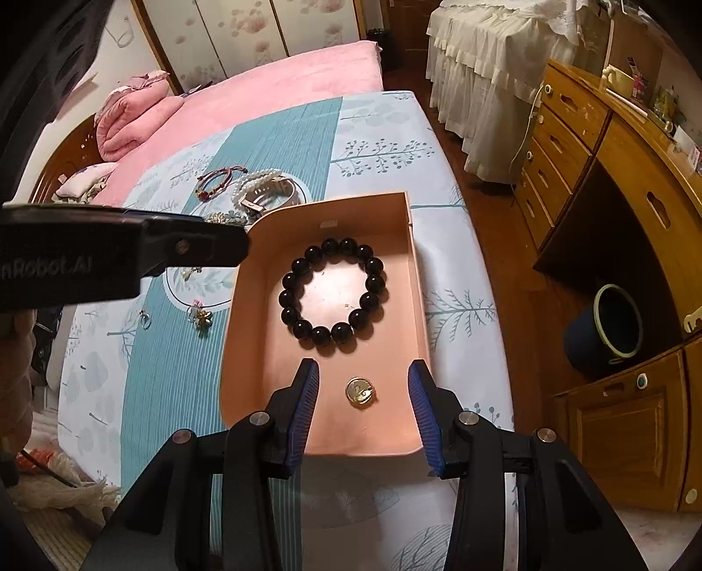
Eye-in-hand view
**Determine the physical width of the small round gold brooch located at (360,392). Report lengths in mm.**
19 mm

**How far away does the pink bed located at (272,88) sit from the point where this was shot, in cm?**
86.5 cm

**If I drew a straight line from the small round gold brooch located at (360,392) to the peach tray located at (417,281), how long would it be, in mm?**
82 mm

